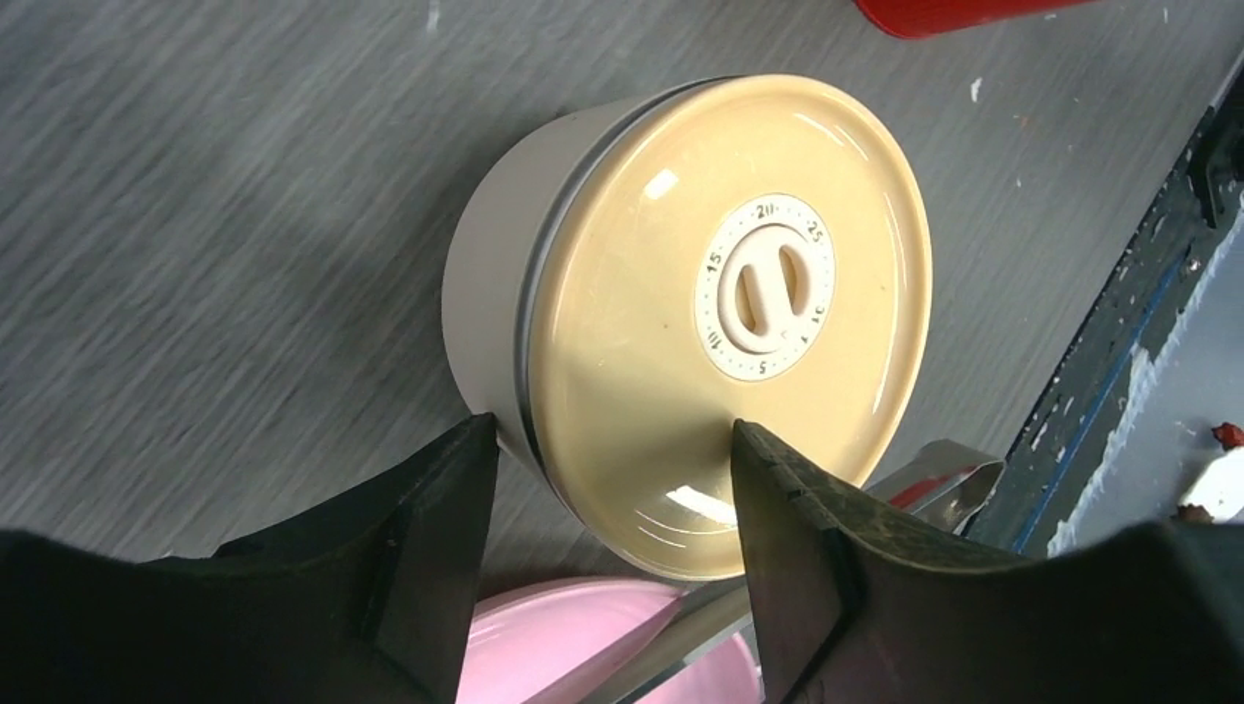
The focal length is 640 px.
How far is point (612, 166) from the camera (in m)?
0.11
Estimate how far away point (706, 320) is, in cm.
13.4
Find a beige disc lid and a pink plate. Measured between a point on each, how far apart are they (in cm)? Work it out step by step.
Beige disc lid: at (693, 336), depth ≈ 13.3 cm
Pink plate: at (542, 627), depth ≈ 18.8 cm
Difference across the image ≈ 9.3 cm
Depth difference = 18.8 − 13.3 = 5.5 cm
Straight-line distance = √(difference across the image² + depth difference²) = √(9.3² + 5.5²) = 10.8 cm
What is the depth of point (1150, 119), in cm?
37.6
